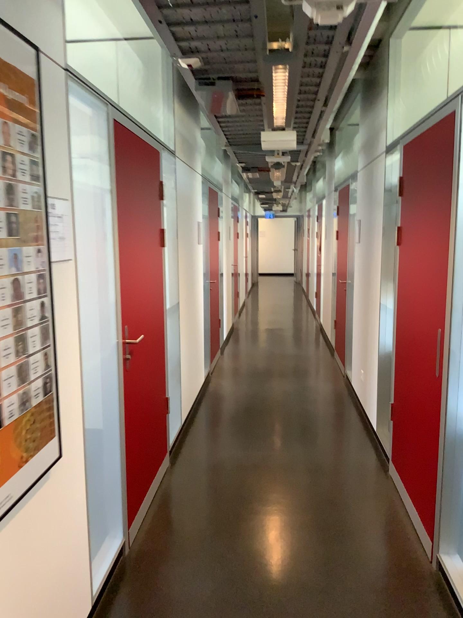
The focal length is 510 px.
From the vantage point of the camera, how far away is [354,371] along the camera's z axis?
15.9ft

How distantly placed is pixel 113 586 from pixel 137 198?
74.2 inches

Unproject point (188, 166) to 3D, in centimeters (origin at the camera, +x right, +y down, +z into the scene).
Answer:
(-36, -116, 441)

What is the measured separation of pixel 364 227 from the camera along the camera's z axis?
418 centimetres

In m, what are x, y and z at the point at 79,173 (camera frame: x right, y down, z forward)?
(-0.60, -0.51, 2.03)

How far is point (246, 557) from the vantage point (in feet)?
8.31

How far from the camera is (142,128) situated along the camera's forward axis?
105 inches

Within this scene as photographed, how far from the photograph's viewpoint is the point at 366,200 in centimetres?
414

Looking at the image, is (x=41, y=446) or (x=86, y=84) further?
(x=86, y=84)

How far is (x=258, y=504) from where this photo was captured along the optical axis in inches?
119

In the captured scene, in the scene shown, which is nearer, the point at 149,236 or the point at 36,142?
the point at 36,142

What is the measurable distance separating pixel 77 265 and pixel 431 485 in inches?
74.6

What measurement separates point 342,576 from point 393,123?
116 inches

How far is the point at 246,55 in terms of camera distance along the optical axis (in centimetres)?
211

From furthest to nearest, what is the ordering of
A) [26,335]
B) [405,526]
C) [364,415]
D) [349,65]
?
[364,415], [405,526], [349,65], [26,335]

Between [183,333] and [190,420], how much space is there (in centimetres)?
77

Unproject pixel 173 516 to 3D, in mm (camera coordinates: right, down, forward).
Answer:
(-321, 1209, 2900)

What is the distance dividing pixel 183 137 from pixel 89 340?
261cm

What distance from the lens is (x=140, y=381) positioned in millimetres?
2832

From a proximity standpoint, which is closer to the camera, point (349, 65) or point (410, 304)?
point (349, 65)

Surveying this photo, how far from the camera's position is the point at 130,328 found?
2680 millimetres

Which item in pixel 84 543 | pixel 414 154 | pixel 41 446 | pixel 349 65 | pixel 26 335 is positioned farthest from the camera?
pixel 414 154

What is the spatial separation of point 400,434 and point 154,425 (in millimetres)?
1463
